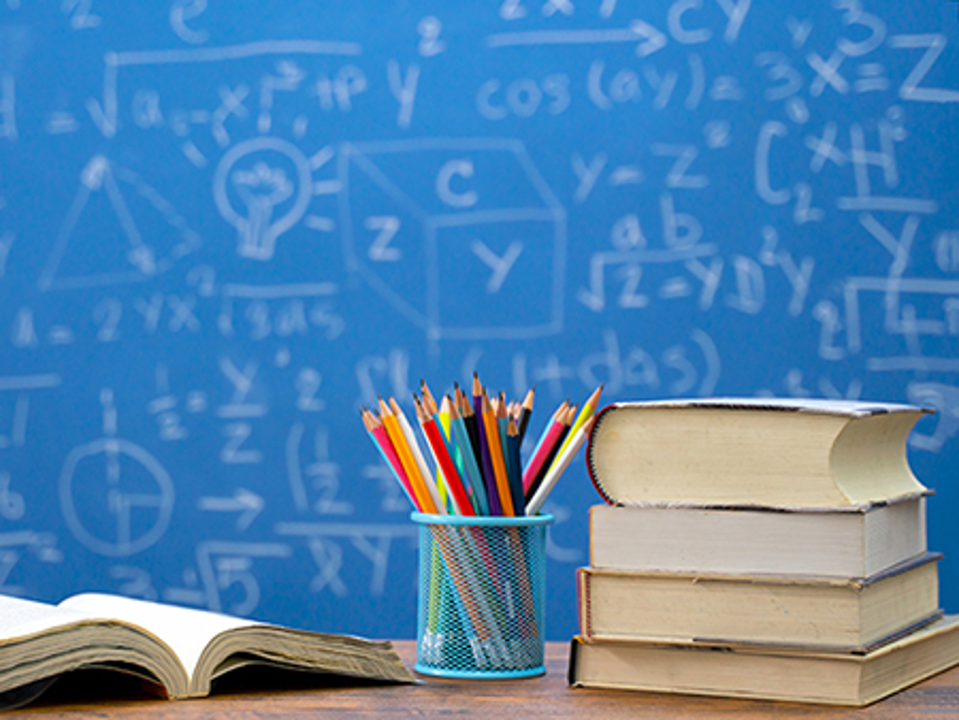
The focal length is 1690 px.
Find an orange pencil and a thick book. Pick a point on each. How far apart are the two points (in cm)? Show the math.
Orange pencil: at (497, 459), depth ≈ 104.7 cm
Thick book: at (761, 606), depth ≈ 96.9 cm
Difference across the image ≈ 17.0 cm
Depth difference = 104.7 - 96.9 = 7.8 cm
Straight-line distance = √(difference across the image² + depth difference²) = √(17.0² + 7.8²) = 18.7 cm
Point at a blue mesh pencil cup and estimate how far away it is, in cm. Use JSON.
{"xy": [482, 595], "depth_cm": 103.8}
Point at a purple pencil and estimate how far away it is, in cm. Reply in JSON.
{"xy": [484, 450], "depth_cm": 104.5}
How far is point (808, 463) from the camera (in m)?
0.969
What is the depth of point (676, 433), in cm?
99.7
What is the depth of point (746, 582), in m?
0.970
